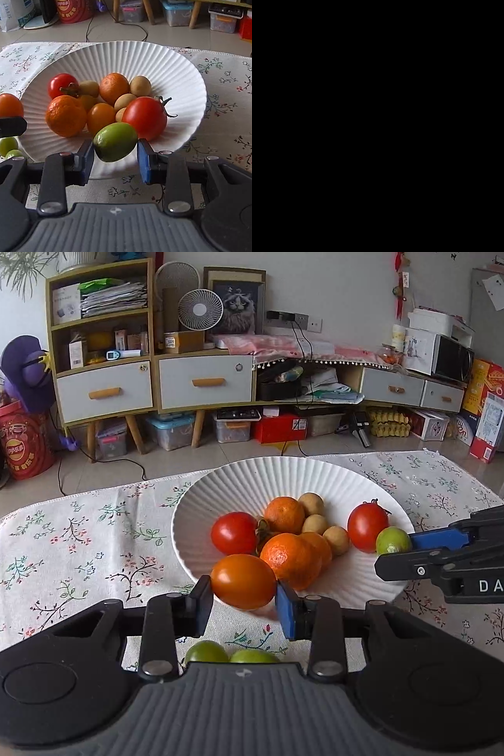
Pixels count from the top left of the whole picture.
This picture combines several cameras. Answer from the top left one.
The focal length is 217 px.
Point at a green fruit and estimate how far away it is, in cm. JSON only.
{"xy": [115, 142], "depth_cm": 13.2}
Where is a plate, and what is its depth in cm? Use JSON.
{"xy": [174, 68], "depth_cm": 25.5}
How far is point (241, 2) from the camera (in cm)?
86.3
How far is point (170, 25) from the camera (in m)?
1.14
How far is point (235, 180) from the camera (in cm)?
7.0
